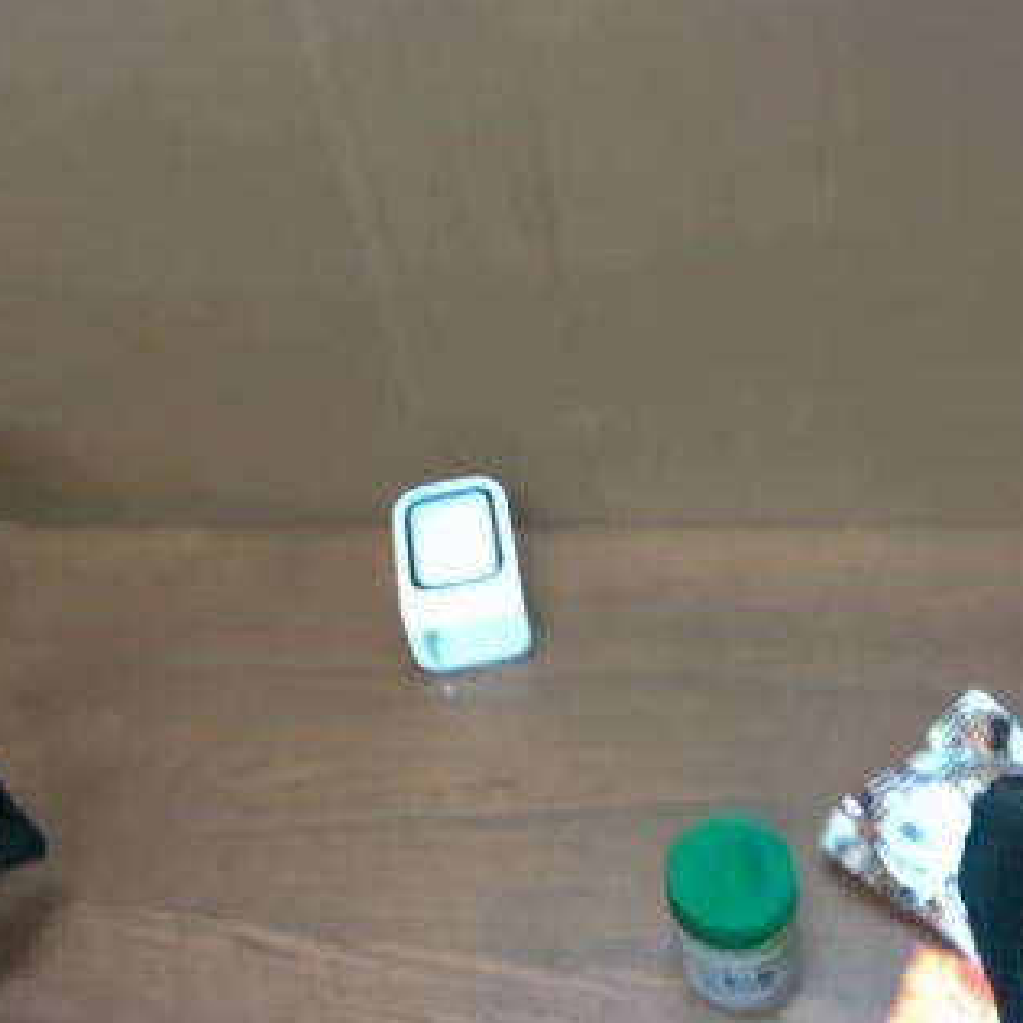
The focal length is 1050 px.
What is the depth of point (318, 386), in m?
0.894
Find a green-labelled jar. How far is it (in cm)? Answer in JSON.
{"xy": [730, 885], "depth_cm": 52.9}
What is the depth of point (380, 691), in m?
0.799
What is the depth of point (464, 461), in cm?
89.9
